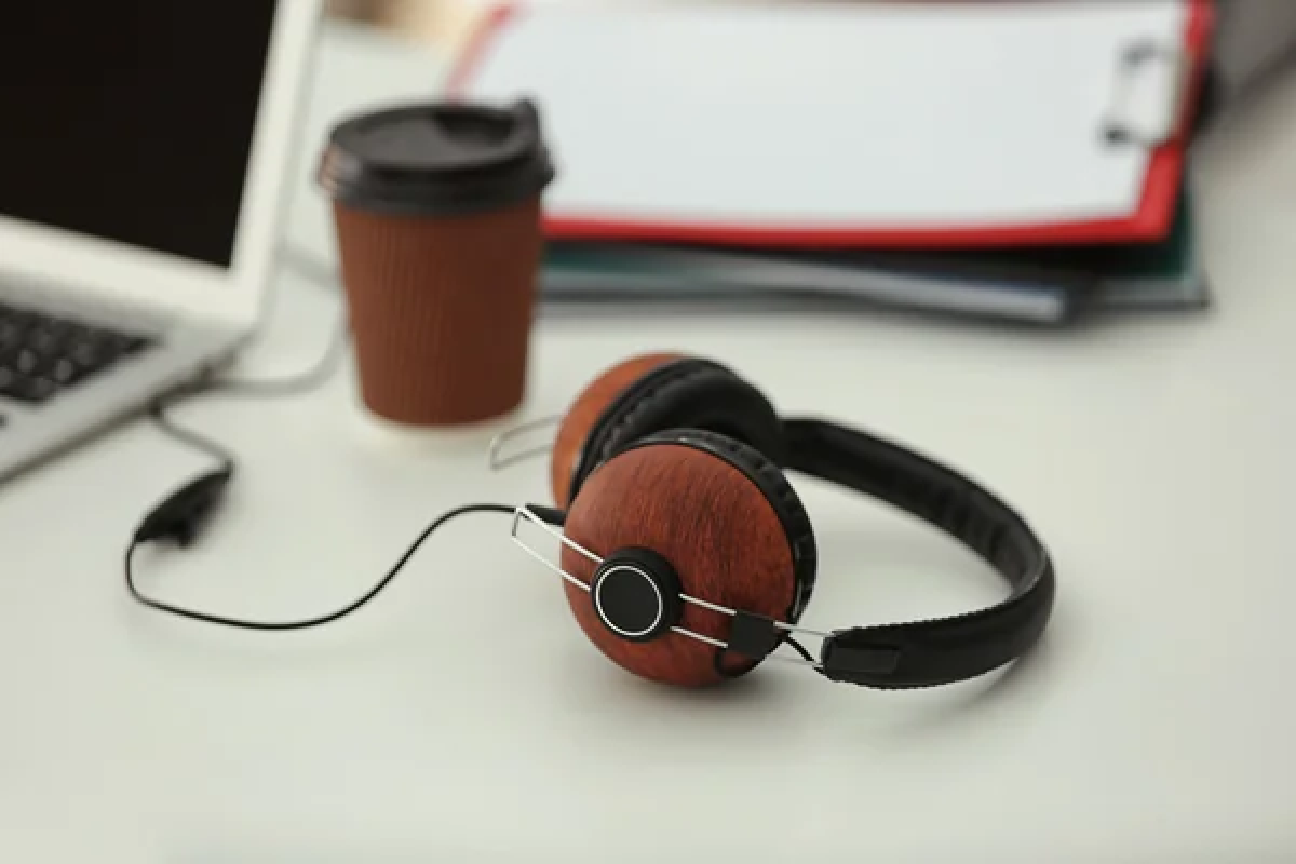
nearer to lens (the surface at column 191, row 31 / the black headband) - the black headband
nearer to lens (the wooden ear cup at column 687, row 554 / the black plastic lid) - the wooden ear cup
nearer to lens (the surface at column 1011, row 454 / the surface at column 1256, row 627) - the surface at column 1256, row 627
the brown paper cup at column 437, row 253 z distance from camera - 89.4 cm
